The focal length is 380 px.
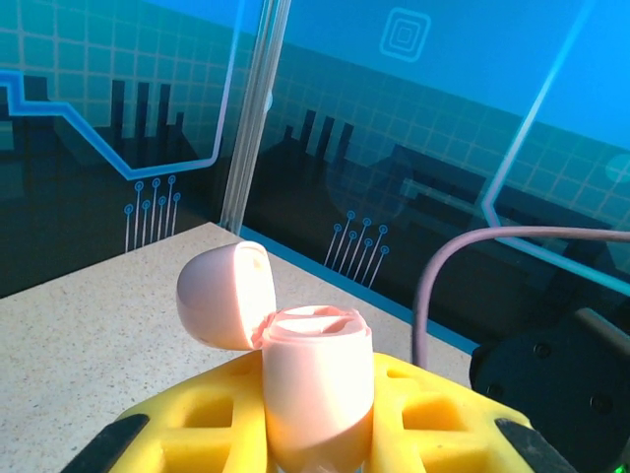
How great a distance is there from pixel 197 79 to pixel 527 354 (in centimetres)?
66.4

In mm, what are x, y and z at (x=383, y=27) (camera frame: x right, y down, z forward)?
(121, -367, 670)

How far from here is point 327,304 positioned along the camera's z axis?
2.345ft

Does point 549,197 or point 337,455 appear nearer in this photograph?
point 337,455

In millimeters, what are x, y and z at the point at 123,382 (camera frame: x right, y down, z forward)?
(-228, 174, 451)

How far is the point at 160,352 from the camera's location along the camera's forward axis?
508 mm

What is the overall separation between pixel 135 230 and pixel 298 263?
334mm

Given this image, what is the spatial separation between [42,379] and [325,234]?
1.804ft

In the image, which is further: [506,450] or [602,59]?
[602,59]

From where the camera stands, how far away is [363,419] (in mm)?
64

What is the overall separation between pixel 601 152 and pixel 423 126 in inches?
10.82

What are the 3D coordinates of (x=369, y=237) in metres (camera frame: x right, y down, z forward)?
(0.112, 0.004, 0.790)

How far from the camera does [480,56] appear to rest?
61.7cm

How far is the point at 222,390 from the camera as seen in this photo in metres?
0.070

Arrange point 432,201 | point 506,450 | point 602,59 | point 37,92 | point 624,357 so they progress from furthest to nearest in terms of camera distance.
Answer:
point 432,201 → point 602,59 → point 37,92 → point 624,357 → point 506,450

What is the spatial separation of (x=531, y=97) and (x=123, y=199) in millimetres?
679

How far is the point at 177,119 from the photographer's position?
2.176 ft

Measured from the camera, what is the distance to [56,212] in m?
0.536

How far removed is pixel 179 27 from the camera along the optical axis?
0.588 m

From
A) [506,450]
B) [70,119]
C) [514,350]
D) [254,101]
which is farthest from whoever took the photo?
[254,101]

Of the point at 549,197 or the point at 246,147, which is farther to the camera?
the point at 246,147

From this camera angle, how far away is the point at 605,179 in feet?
1.931

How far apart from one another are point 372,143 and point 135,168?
0.425m
